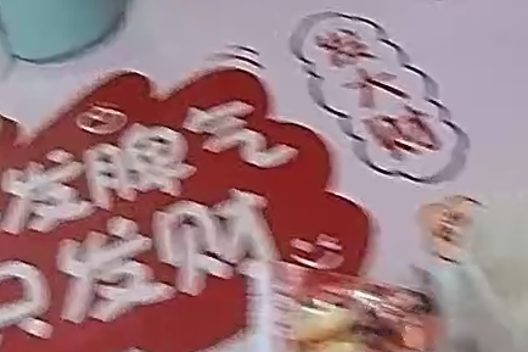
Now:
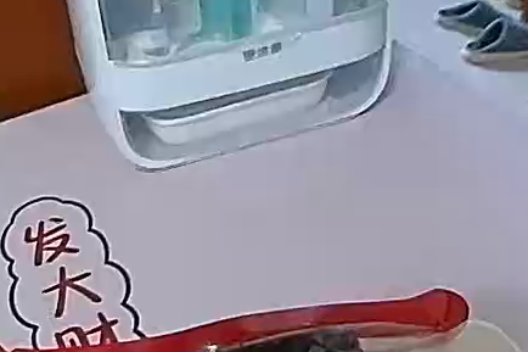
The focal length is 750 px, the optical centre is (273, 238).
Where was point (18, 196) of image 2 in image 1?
[302, 12]
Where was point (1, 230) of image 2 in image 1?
[292, 38]
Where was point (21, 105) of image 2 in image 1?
out of view
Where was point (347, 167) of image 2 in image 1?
out of view
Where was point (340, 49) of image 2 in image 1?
out of view
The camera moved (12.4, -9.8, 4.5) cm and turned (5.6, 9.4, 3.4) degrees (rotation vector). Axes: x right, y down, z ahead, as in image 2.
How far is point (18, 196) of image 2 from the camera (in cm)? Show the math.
Match in image 1: (302, 12)
Lens distortion: too large to triangulate
Depth by eye ≈ 60.3 cm
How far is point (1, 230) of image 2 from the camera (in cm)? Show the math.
Match in image 1: (292, 38)
Lens distortion: too large to triangulate
Depth by eye ≈ 57.4 cm
